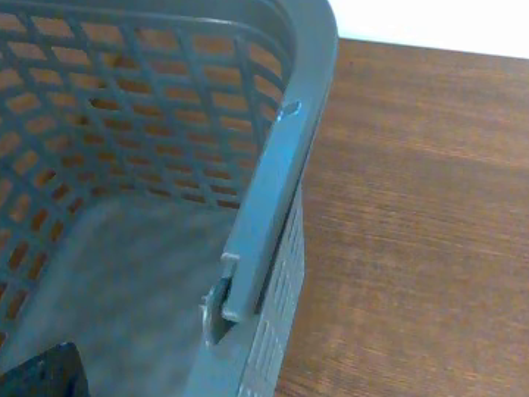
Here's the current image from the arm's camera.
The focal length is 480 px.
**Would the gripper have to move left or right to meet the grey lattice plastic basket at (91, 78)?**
Left

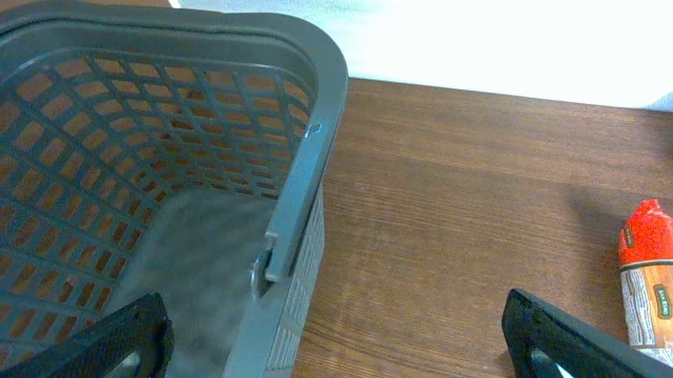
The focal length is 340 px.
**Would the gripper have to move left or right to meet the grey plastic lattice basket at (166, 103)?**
Left

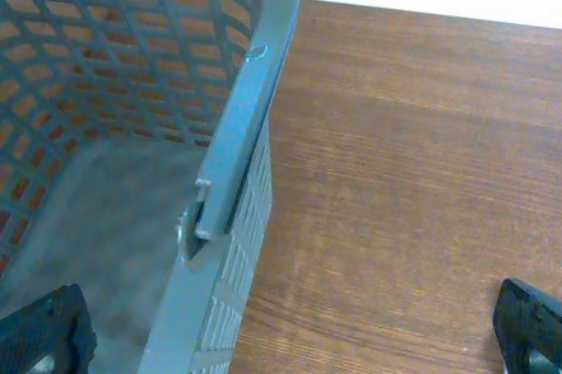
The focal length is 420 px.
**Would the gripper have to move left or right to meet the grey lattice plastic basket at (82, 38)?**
Left

